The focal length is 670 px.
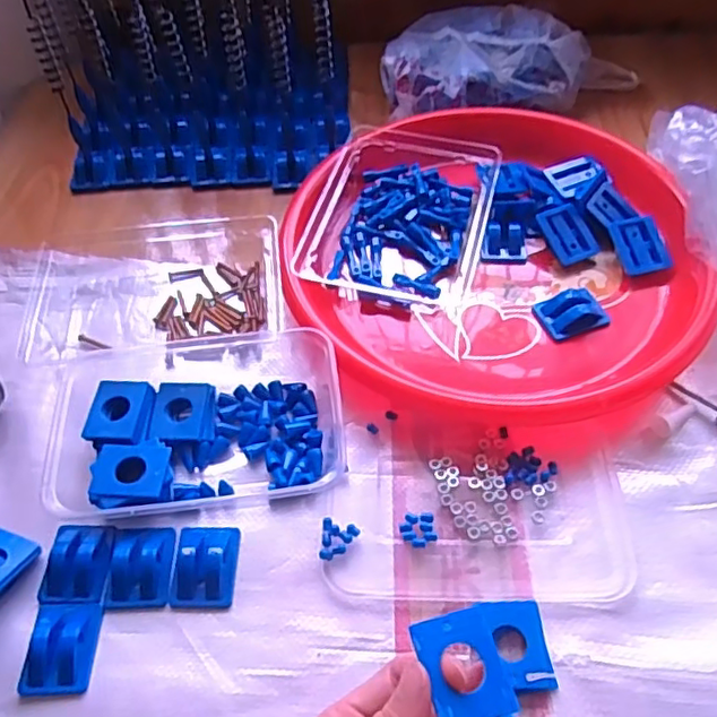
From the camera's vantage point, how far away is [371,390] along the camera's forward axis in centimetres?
43.2

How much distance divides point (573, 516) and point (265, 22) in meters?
0.461

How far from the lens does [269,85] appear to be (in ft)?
1.919

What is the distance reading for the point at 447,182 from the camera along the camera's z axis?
54.6 cm

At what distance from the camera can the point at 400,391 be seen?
1.421ft

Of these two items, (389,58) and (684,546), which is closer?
(684,546)

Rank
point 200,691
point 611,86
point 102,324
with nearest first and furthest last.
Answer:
point 200,691 → point 102,324 → point 611,86

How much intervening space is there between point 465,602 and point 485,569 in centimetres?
2.2

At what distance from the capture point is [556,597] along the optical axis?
0.357 metres

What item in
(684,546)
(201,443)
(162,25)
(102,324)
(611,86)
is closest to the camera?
(684,546)

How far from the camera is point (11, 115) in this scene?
26.25 inches

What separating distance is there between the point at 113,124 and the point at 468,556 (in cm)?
48.2

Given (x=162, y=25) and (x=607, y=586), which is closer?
(x=607, y=586)

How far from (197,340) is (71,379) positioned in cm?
8.7

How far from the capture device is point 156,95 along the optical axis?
1.921 feet

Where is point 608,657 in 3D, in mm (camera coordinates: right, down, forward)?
(126, 150, 338)

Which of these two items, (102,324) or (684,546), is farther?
(102,324)

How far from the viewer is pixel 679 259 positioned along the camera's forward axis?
488mm

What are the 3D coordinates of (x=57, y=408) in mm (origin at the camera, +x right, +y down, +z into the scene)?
(-196, 33, 438)

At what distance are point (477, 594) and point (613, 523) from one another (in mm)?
89

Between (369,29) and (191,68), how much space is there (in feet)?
0.751

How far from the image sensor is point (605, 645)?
1.123 ft

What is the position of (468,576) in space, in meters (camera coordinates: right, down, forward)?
(0.060, 0.119, 0.367)
